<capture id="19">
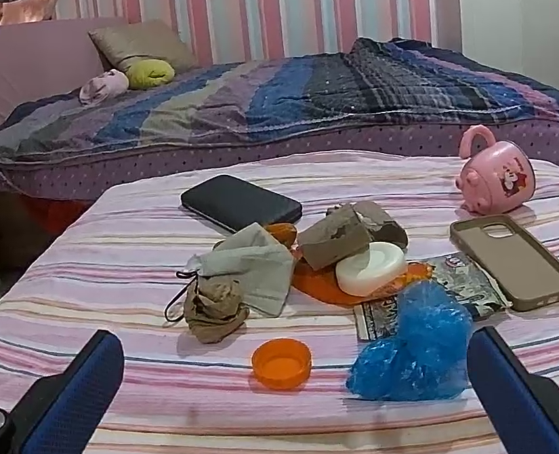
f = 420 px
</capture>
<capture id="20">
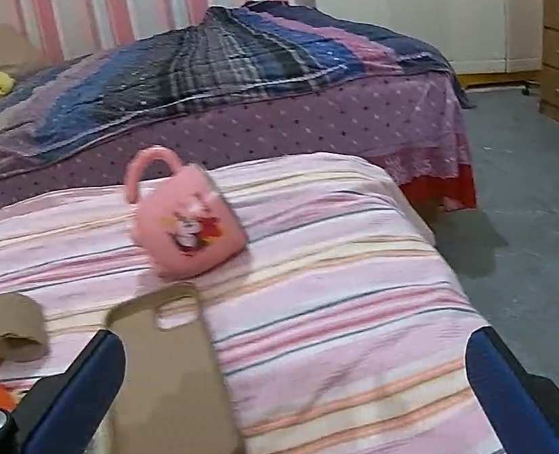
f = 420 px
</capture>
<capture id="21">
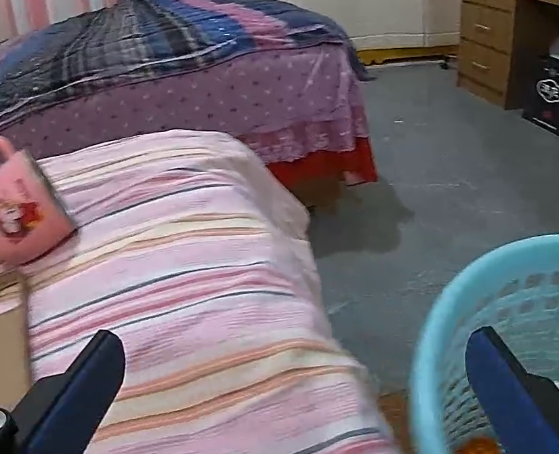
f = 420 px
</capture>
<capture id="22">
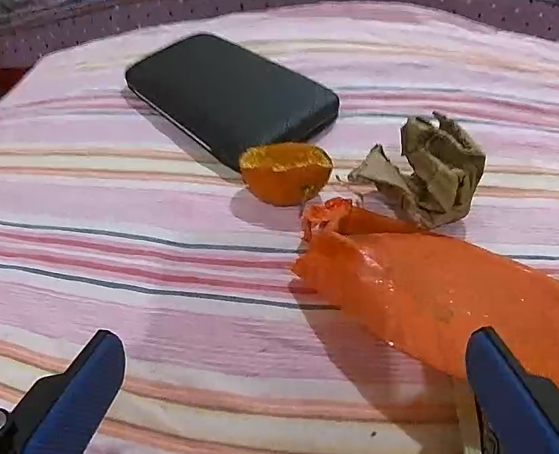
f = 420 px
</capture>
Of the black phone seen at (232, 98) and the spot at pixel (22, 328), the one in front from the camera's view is the spot at pixel (22, 328).
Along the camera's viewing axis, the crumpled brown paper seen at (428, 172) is 16.8cm out.
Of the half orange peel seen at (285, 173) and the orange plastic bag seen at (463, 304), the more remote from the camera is the half orange peel.
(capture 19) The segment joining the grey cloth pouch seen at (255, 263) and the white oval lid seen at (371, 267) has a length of 10.0cm.
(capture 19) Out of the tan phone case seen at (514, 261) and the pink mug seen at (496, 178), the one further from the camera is the pink mug.
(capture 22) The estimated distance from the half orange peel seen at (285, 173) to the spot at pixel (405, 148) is 5.5cm.
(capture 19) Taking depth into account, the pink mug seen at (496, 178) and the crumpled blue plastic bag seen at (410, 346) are 27.5cm apart.
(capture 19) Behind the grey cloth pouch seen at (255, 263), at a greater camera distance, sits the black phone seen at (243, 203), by 13.8cm.
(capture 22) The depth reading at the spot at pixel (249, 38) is 31.7cm.
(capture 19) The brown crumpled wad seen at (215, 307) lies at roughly 30.5cm from the camera.
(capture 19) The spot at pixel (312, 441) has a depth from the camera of 22.1cm.
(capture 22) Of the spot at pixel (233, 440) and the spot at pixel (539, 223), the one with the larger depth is the spot at pixel (539, 223).
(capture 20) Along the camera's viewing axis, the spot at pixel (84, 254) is 36.5cm out.
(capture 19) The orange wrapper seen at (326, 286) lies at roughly 35.6cm from the camera.
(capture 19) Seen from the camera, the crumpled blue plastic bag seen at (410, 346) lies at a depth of 22.4cm.
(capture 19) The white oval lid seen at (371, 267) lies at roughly 33.6cm from the camera.
